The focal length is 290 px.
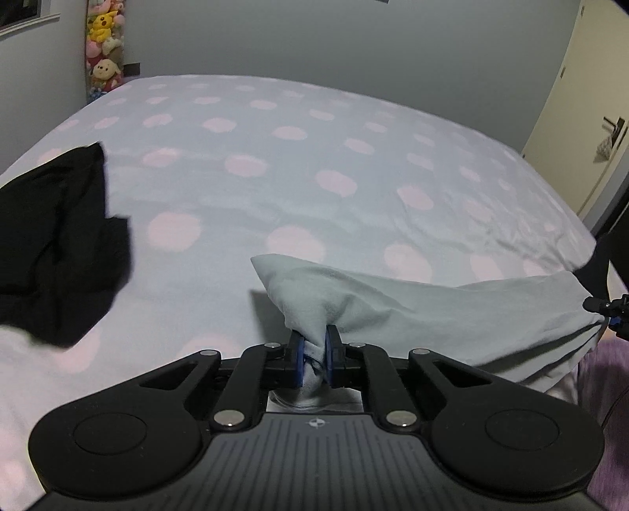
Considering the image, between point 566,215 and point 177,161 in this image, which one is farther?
point 566,215

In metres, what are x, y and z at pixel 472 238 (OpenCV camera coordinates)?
(0.254, -0.039, 0.453)

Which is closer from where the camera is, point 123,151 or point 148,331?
point 148,331

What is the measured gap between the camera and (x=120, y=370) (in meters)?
0.200

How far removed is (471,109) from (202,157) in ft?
6.203

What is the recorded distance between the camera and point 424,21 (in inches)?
47.85

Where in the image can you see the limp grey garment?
[432, 310]

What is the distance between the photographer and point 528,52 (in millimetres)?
1258

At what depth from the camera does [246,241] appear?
0.334 metres

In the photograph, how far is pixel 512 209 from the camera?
23.25 inches

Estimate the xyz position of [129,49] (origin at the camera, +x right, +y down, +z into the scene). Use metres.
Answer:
(-1.135, -1.263, 1.155)

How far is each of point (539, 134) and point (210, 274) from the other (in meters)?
2.535

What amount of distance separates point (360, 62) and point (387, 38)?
0.733 feet

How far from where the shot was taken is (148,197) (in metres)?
0.347

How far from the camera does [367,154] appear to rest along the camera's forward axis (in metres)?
0.569

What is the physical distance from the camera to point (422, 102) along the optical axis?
1.598 m

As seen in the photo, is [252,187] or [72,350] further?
[252,187]

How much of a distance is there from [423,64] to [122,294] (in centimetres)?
186.6
